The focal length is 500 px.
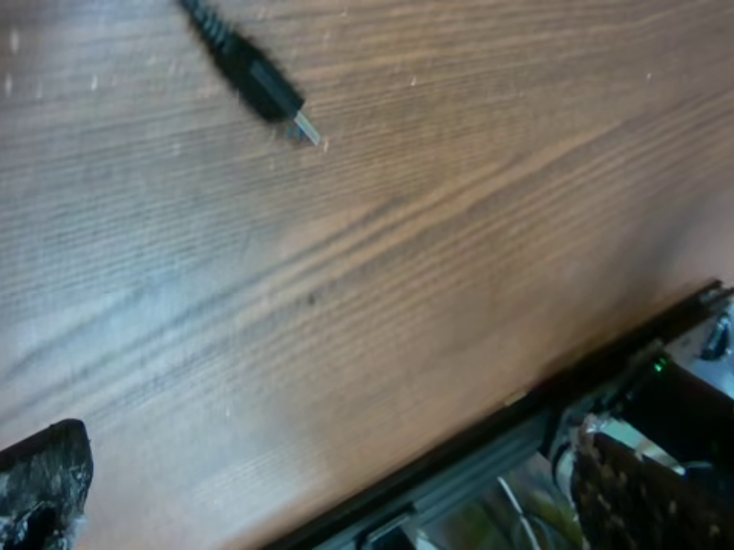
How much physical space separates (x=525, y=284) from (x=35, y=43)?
26.7 cm

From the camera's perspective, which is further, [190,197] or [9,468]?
[190,197]

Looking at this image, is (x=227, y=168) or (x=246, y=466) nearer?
(x=227, y=168)

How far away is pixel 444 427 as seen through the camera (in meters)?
0.344

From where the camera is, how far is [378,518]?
1.055 ft

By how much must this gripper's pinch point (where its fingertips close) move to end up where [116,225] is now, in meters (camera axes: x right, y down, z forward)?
(-0.074, -0.050, 0.060)

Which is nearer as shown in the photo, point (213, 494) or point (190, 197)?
point (190, 197)

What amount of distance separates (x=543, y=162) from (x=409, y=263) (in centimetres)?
8.9

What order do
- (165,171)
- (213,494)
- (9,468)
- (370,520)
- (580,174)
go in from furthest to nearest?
(370,520) > (580,174) > (213,494) > (165,171) > (9,468)

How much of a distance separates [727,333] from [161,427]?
53.8cm

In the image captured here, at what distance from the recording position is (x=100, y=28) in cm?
12.6

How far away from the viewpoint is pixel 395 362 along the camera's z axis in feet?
0.900

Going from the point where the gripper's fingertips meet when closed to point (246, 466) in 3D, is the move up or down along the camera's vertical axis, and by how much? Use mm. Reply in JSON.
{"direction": "down", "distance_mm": 64}

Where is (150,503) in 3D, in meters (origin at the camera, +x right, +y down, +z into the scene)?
(-0.101, 0.107, 0.225)

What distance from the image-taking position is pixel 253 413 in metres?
0.233

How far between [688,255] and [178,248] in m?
0.418

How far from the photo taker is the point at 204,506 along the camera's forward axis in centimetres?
24.7

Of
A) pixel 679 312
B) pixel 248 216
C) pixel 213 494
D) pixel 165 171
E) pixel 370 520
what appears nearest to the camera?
pixel 165 171

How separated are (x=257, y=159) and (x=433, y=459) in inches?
10.24

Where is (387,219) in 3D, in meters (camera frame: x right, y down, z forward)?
(0.009, -0.024, 0.218)

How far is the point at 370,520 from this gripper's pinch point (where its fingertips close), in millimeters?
256

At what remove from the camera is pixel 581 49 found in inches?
9.14

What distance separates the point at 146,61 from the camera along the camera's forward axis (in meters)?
0.137

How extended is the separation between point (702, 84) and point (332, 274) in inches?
10.06

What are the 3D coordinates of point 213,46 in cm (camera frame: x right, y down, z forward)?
(-4.6, -6.8, 14.4)

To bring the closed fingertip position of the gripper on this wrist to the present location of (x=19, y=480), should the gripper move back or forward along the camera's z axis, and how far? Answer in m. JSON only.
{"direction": "back", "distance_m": 0.024}

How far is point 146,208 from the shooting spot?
6.17 inches
